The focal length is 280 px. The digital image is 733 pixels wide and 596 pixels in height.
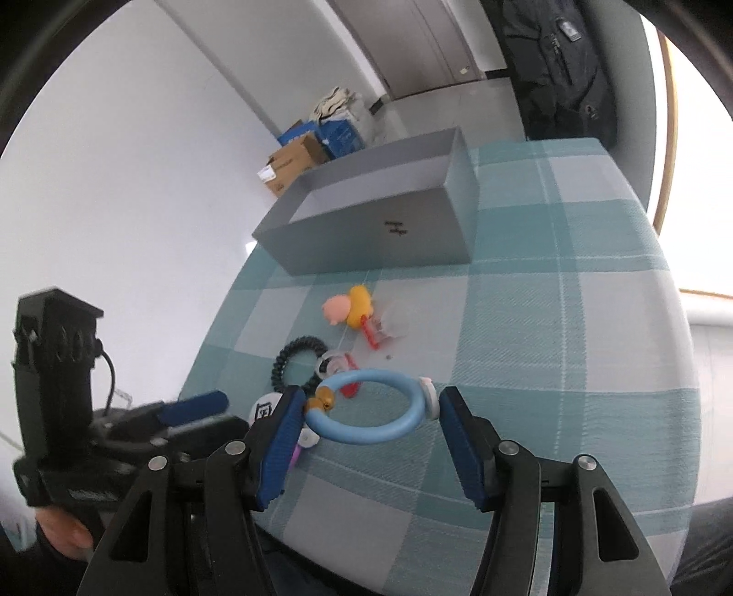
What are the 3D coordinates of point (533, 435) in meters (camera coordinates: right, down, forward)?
(0.074, 0.054, 0.107)

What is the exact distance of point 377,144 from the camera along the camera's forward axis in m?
1.397

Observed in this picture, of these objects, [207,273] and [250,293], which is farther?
[207,273]

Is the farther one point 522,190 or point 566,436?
point 522,190

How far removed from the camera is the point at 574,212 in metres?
0.156

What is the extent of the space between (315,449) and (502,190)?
239mm

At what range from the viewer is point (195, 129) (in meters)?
0.779

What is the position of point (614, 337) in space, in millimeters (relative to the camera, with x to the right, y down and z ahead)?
(124, 10, 107)

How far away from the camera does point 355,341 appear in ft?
0.623

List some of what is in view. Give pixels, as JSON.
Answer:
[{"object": "light blue bracelet", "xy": [366, 431]}]

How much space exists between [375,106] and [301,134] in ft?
4.111

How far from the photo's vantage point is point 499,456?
0.068m

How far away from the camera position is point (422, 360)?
0.521ft

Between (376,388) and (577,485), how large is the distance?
124mm

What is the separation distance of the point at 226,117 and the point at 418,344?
1330 millimetres

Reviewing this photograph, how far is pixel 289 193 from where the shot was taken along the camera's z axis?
26.1cm

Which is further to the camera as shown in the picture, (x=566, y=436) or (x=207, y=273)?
(x=207, y=273)

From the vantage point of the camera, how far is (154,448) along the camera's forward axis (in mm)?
90
